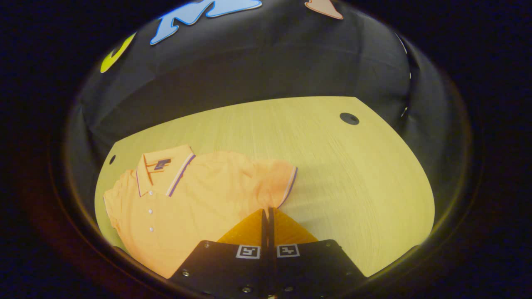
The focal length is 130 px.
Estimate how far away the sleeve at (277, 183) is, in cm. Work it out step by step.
Real size ≈ 5.3 cm
Opposite edges: (256, 183), (294, 183)
Size in the image = 294 - 256 = 38 px
Distance from the camera = focal length * real size / size in the image = 130 * 5.3 / 38 = 18.1 cm
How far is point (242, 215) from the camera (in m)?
0.153
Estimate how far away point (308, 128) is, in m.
0.262
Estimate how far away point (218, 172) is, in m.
0.206
